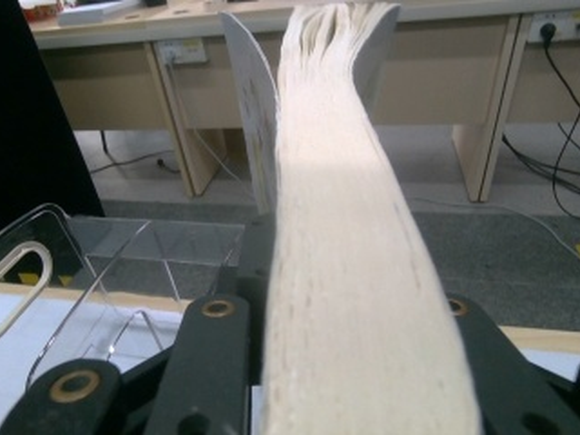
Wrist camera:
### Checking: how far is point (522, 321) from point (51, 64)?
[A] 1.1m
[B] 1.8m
[B] 1.8m

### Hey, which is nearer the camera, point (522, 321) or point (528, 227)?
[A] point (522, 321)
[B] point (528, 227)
[A] point (522, 321)

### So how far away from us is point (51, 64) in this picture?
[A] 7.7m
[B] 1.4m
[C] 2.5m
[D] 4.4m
[B] 1.4m

